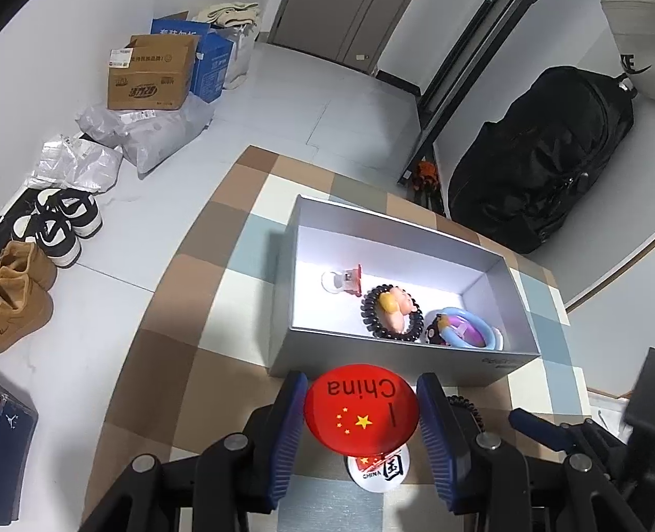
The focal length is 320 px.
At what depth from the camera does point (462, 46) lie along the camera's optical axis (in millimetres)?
1546

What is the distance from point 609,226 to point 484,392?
0.418m

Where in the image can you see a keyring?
(343, 280)

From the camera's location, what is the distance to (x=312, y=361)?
0.166 metres

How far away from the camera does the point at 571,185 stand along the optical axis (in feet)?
1.340

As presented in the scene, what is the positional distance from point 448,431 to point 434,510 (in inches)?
5.46

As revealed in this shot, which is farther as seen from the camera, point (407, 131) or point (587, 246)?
point (407, 131)

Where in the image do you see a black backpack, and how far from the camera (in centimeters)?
(542, 158), 42.0 centimeters

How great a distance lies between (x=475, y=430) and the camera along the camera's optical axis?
0.075m

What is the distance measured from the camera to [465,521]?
0.148 meters

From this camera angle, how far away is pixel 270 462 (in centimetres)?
6.8

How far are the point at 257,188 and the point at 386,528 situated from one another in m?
0.285

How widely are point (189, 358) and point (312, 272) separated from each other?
11.2 cm

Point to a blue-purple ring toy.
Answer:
(467, 334)

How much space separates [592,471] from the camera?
0.045 metres

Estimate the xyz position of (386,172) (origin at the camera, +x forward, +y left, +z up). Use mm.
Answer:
(1222, -226, 378)

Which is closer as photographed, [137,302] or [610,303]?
[610,303]

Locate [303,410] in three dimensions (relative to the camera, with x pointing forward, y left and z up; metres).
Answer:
(0.108, 0.009, -0.052)

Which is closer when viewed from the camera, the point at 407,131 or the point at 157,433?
the point at 157,433

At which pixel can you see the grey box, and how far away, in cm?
(402,363), 17.4 cm

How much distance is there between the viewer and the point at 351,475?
0.156m

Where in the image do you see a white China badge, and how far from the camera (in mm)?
(379, 471), 159 mm
